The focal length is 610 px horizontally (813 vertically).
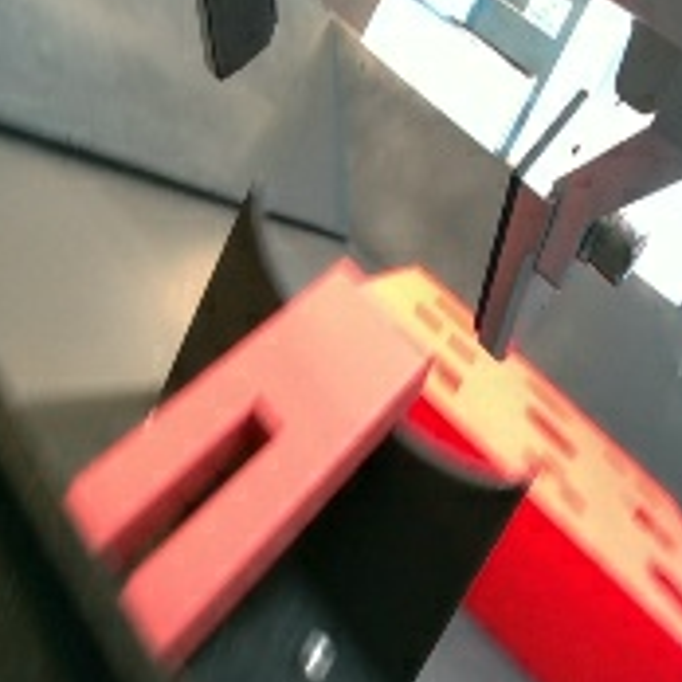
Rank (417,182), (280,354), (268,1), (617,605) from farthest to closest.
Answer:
(417,182) > (617,605) > (280,354) > (268,1)

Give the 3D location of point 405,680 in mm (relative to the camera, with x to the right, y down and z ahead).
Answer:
(20, 77, 192)

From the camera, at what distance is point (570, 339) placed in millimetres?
578

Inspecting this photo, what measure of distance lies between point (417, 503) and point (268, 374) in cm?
5.5

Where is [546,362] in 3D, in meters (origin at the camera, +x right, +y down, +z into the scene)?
(0.194, 0.015, 0.582)

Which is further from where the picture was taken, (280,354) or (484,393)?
(484,393)

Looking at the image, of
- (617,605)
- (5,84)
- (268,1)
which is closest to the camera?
(268,1)

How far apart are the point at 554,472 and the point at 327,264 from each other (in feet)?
0.933

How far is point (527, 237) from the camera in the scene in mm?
106

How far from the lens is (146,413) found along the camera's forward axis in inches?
8.42

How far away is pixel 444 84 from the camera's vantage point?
2.724 meters

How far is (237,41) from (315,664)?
0.129m

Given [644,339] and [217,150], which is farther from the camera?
[644,339]

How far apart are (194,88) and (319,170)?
0.190 m

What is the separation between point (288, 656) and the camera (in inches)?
7.00

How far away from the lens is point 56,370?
212 millimetres

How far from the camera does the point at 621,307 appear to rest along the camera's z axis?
22.38 inches

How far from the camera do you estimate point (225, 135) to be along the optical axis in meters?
0.483

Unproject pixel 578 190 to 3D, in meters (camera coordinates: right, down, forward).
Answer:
(0.037, -0.018, 0.095)

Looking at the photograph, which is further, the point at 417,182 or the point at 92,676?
the point at 417,182

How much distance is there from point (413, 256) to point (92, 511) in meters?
0.523

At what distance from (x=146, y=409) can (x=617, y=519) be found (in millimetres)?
237

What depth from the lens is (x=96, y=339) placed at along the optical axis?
24.1 centimetres
